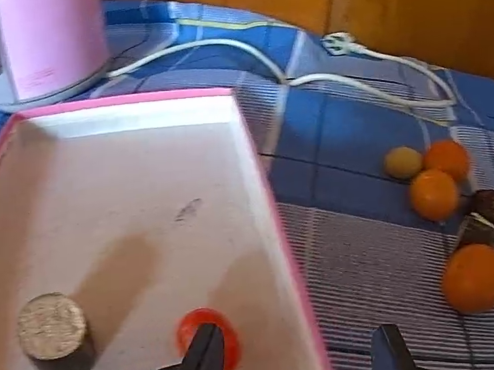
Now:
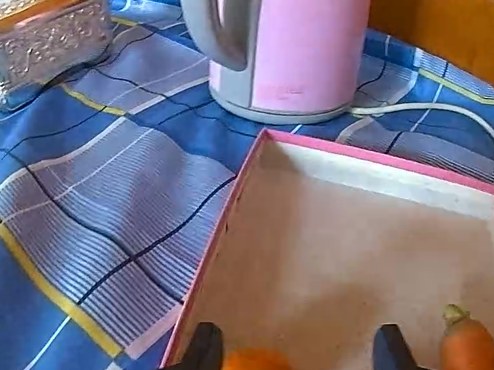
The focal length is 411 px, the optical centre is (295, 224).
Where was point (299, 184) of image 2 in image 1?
[54, 146]
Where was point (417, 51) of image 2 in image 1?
[170, 5]
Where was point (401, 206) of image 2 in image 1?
[140, 134]
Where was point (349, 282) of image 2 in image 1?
[87, 206]
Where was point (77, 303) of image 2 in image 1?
out of view
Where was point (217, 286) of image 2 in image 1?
out of view
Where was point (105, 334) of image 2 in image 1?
out of view
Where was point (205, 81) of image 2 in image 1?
out of view
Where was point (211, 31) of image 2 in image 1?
out of view
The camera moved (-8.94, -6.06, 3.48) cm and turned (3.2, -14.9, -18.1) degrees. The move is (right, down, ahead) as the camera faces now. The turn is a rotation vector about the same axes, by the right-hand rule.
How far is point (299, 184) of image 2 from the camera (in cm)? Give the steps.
Same point in image 1: (54, 146)
Lens distortion: too large to triangulate
Depth ~ 28.1 cm
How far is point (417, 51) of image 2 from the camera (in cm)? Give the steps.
Same point in image 1: (170, 5)
Lens distortion: too large to triangulate
Depth ~ 43.7 cm
